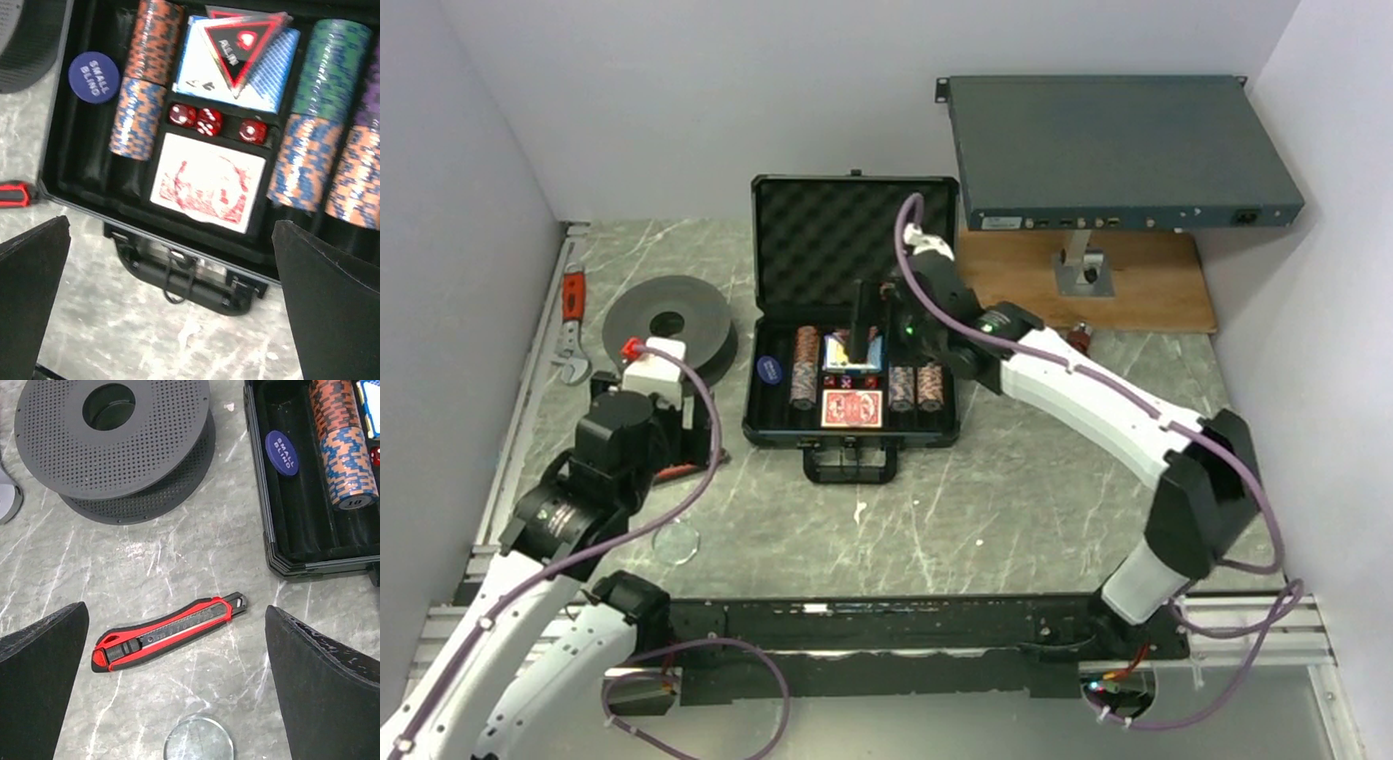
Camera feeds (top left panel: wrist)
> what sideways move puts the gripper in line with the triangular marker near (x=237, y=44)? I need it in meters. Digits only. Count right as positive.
+0.046
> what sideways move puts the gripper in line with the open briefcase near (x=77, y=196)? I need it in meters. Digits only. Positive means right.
-0.097
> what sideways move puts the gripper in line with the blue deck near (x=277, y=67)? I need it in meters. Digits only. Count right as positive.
+0.079
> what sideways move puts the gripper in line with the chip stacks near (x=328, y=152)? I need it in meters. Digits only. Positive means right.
+0.111
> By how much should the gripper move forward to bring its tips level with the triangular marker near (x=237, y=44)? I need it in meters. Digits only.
0.174
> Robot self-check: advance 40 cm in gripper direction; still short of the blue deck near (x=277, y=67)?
No.
